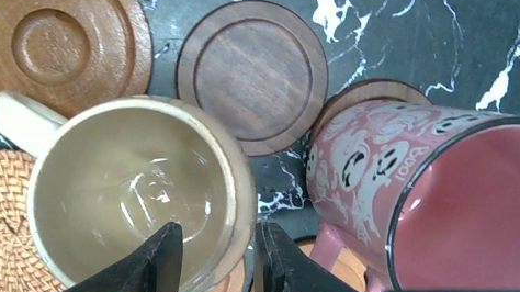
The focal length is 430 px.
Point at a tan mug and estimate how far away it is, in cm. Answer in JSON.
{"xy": [136, 165], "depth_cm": 20.7}
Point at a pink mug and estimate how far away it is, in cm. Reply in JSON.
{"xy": [451, 199], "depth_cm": 24.7}
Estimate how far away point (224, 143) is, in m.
0.177
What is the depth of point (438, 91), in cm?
27.3
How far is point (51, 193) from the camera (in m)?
0.180
